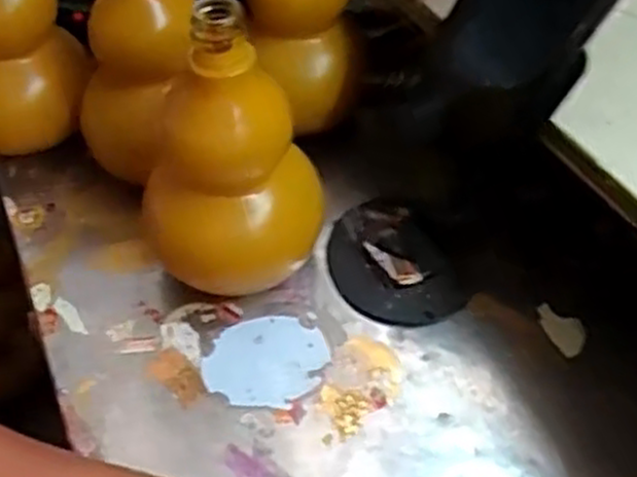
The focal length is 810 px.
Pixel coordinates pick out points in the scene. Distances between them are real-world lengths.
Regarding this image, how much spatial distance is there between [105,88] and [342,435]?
245 mm

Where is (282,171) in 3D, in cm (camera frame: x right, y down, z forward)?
(-1.9, -3.6, 42.7)

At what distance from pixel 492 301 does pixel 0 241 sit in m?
0.676

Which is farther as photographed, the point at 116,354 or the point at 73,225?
the point at 73,225

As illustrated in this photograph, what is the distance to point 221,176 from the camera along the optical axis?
1.350 feet

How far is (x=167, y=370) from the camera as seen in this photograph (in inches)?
17.74

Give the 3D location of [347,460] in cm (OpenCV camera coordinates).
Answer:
(1.4, 11.2, 42.8)

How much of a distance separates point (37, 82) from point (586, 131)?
13.41 inches

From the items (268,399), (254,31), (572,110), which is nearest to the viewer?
(572,110)

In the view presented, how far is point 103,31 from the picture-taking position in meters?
0.458

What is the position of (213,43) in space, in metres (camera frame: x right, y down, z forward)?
(-0.049, -0.091, 0.371)

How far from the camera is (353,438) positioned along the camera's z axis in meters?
0.436

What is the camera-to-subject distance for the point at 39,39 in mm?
504

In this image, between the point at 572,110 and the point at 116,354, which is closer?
the point at 572,110

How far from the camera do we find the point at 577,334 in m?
0.475

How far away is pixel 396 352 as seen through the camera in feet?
1.540

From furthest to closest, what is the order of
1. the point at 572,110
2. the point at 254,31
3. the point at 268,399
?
the point at 254,31, the point at 268,399, the point at 572,110

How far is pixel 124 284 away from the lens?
490 mm

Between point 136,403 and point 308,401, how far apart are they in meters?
0.093

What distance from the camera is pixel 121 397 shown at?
43.9 centimetres

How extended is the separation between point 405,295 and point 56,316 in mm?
206

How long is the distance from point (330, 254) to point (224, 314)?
0.247ft

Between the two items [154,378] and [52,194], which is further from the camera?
[52,194]
